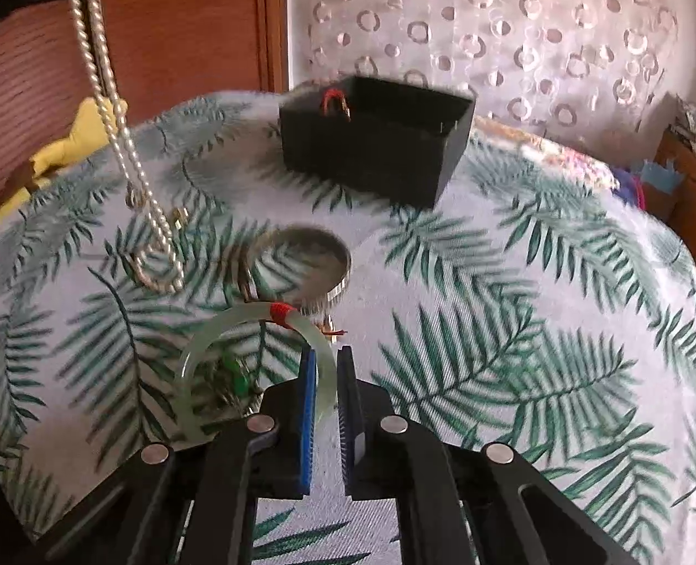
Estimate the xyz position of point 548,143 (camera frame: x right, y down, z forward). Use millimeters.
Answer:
(802, -540, 1096)

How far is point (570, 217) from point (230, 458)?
0.968 ft

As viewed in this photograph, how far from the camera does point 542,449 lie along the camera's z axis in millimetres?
122

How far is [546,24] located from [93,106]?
2039mm

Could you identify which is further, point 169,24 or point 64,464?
point 169,24

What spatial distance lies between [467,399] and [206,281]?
0.151 meters

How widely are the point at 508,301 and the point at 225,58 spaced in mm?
1251

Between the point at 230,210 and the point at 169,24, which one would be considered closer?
the point at 230,210

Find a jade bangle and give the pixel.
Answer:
[239,343]

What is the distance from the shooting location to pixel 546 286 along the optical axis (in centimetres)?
18.9

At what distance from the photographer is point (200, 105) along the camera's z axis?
15.59 inches

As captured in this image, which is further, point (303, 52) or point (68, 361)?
point (303, 52)

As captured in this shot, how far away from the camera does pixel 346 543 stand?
0.325 ft

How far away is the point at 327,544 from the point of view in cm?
9.9

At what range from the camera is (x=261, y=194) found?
0.791 feet

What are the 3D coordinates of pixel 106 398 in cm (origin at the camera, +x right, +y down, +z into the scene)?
(-11.6, 5.8, 12.8)

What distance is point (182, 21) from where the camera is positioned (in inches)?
28.64

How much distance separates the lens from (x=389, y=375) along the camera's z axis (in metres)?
0.150
